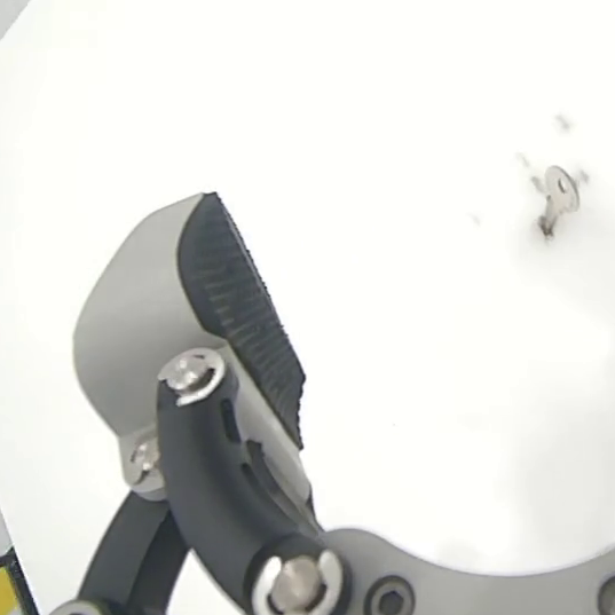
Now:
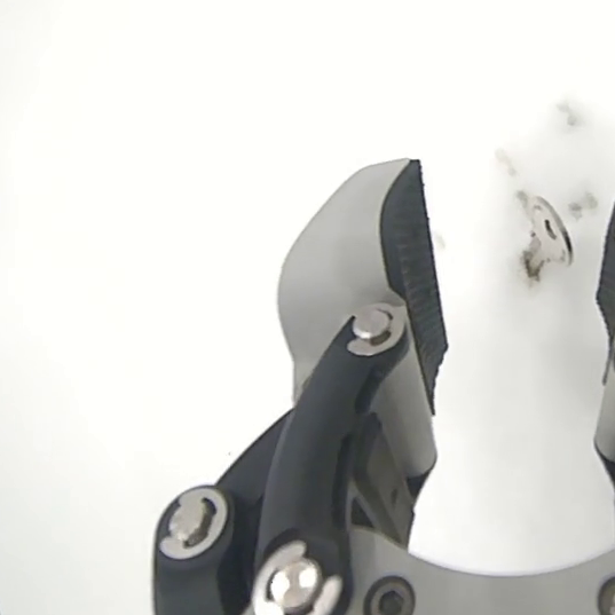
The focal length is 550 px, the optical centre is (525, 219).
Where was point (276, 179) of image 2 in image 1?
[337, 196]
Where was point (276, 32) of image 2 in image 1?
[331, 89]
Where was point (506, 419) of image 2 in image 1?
[538, 343]
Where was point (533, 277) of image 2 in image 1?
[548, 235]
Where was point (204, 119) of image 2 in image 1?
[270, 159]
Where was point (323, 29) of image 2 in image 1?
[370, 83]
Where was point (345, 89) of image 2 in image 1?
[391, 125]
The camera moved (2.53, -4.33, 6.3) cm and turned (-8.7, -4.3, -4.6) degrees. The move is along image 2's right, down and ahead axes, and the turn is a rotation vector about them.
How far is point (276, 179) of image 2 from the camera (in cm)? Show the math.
Match in image 1: (337, 196)
Lens distortion: small
Corrected for the turn = (337, 196) rotated by (8.7, 4.3, 4.6) degrees = (385, 99)
Parallax in x = 385 − 276 = 109 px
Pixels from centre = 385 − 525 = -140 px
Depth = (focal length × move right − pixels from centre × move ahead) ÷ parallax = (550 × 2.53 − (-140) × 6.3) ÷ 109 = (1391.5 − (-882)) ÷ 109 = 2273.5 ÷ 109 = 20.9 cm
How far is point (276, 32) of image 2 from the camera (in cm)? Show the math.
Match in image 1: (331, 89)
Lens distortion: small
Corrected for the turn = (331, 89) rotated by (8.7, 4.3, 4.6) degrees = (382, -13)
Parallax in x = 382 − 276 = 106 px
Pixels from centre = 382 − 525 = -143 px
Depth = (focal length × move right − pixels from centre × move ahead) ÷ parallax = (550 × 2.53 − (-143) × 6.3) ÷ 106 = (1391.5 − (-900.9)) ÷ 106 = 2292.4 ÷ 106 = 21.6 cm
